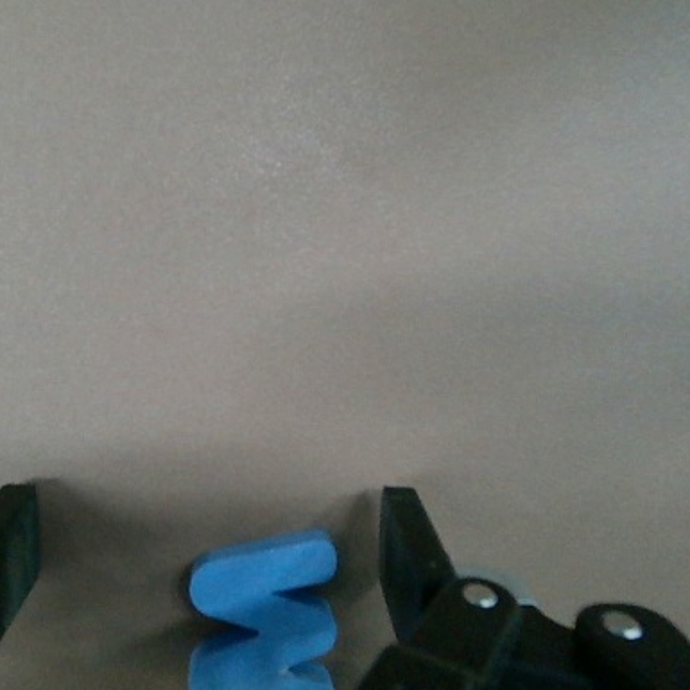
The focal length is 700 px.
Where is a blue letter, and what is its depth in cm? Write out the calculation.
Pixel: (264, 608)
Endpoints: (198, 610), (330, 610)
Size in pixels = 330 - 198 = 132 px
Real size: about 2.8 cm
Depth = focal length * real size / size in pixels = 700 * 2.8 / 132 = 14.8 cm
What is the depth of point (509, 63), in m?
0.167
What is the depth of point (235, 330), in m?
0.157
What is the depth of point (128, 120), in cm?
15.7
